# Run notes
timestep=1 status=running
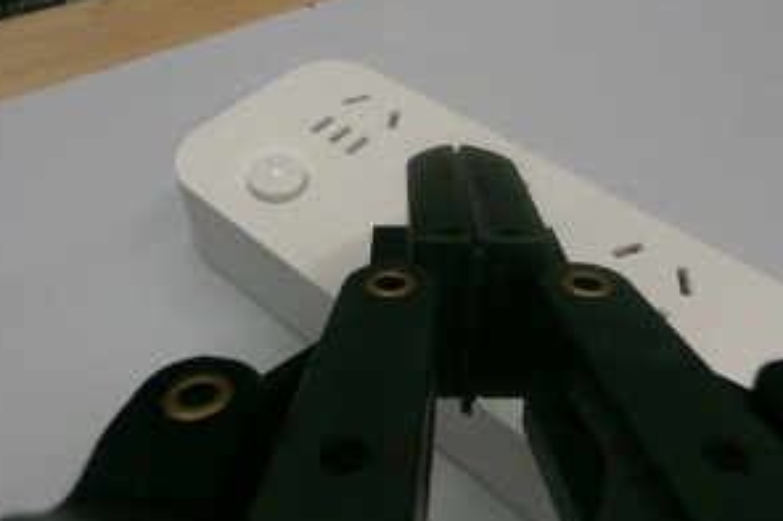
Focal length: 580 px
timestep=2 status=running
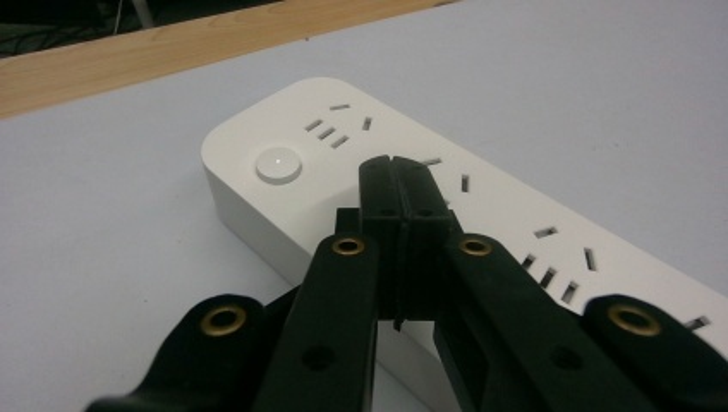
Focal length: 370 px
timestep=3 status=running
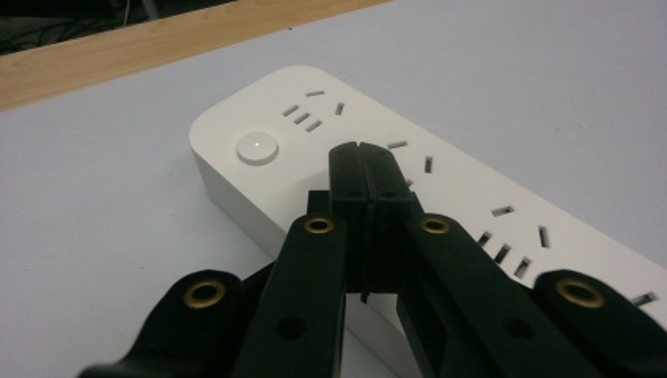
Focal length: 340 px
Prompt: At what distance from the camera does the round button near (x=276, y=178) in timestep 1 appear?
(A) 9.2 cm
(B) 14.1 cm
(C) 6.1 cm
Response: B

